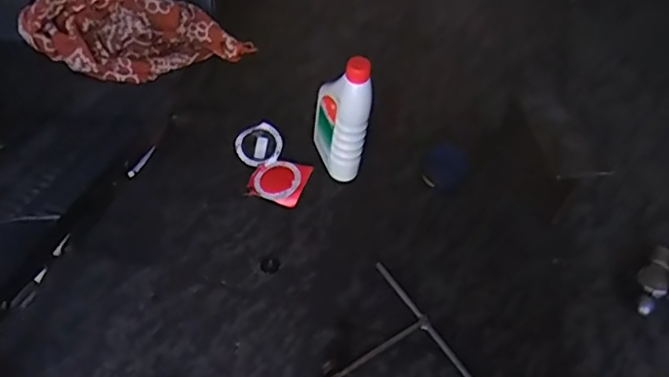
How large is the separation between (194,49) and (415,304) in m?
0.397

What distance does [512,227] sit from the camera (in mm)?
777

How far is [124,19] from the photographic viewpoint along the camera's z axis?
1.720ft

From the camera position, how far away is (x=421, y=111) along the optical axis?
88.4 cm

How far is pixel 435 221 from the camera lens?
0.792 m

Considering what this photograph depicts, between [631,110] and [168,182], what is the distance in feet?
2.342

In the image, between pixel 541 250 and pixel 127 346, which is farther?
pixel 541 250

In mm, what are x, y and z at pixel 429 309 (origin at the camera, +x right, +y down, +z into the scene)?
(117, 149, 710)

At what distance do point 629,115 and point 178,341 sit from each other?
2.457 ft

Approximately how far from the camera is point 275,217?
0.781 metres

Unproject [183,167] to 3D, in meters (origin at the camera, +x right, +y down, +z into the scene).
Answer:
(-0.215, -0.030, 0.809)

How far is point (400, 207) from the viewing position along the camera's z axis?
0.798 m

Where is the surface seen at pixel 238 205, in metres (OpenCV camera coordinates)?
(-0.133, 0.024, 0.793)

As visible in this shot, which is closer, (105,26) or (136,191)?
(105,26)

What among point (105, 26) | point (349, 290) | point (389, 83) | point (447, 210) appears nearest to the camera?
point (105, 26)

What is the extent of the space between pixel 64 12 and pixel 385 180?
1.548 ft

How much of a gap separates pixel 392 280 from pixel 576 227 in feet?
0.927

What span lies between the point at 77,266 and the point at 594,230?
684mm

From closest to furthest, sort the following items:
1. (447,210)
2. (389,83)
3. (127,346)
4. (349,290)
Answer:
(127,346) → (349,290) → (447,210) → (389,83)

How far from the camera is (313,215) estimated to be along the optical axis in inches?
30.99

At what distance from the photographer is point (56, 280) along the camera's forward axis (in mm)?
674

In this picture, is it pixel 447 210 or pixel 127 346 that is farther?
pixel 447 210

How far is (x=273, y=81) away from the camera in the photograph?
3.153ft
